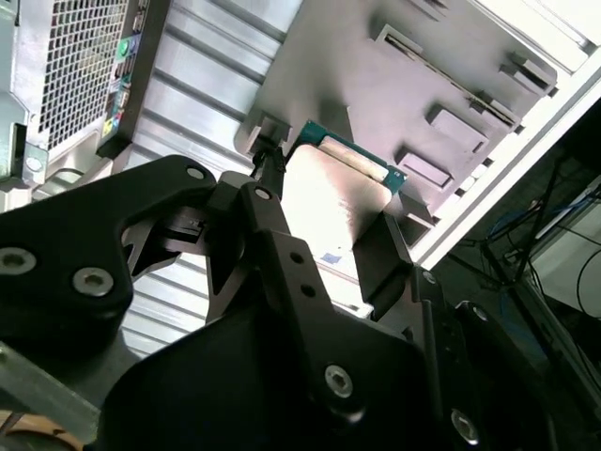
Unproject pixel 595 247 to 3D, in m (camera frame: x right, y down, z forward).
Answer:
(1.028, 0.087, 1.274)

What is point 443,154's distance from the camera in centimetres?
35.6

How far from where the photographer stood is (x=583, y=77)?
1.050 ft

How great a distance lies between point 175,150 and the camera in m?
0.371

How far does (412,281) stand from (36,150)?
0.212 meters

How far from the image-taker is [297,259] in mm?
90

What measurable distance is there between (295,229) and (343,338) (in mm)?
87

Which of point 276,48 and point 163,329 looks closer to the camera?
point 276,48

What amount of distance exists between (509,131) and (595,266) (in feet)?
4.475

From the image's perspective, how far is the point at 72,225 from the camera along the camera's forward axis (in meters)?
0.073

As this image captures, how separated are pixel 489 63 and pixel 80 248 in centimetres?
34.4

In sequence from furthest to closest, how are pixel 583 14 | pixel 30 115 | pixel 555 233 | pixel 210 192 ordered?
pixel 555 233 > pixel 583 14 > pixel 30 115 > pixel 210 192

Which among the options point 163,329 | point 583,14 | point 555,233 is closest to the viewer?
point 583,14

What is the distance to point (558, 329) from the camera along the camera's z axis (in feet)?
3.383

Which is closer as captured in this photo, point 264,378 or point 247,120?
point 264,378

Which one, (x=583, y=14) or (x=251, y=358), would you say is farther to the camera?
(x=583, y=14)

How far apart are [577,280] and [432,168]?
137.9 cm

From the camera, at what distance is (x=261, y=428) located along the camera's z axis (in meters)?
0.059

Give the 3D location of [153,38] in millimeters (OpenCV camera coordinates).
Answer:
(-117, -148, 297)

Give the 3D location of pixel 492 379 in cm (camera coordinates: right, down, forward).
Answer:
(5.1, 4.1, 9.8)

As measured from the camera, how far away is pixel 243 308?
81 millimetres

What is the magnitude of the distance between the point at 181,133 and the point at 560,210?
114.7cm

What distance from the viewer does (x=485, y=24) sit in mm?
295
